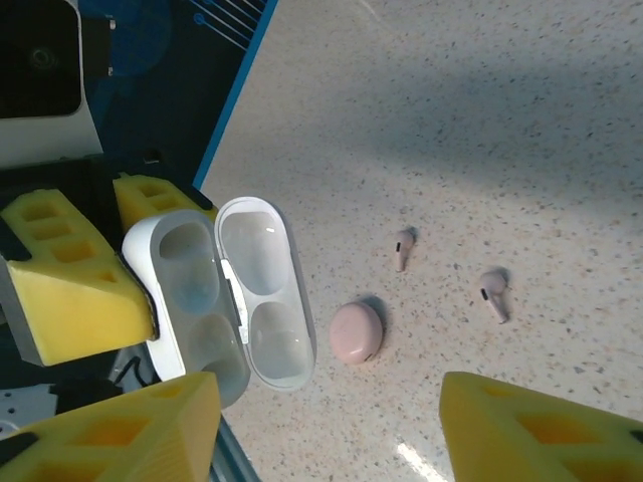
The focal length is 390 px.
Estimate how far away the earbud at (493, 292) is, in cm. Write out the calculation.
Physical size ≈ 2.5 cm
Edges: (492, 271), (495, 311)
Apparent size = √((495 - 492)² + (311 - 271)²) = 40 px
Distance from the camera = focal length × physical size / apparent size = 390 × 2.5 / 40 = 24.4 cm
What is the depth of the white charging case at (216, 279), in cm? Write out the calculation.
Physical size ≈ 5.3 cm
Edges: (199, 212), (244, 389)
Apparent size = √((244 - 199)² + (389 - 212)²) = 183 px
Distance from the camera = focal length × physical size / apparent size = 390 × 5.3 / 183 = 11.3 cm
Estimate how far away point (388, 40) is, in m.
0.41
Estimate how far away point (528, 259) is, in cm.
24.3
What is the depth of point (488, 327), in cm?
25.0
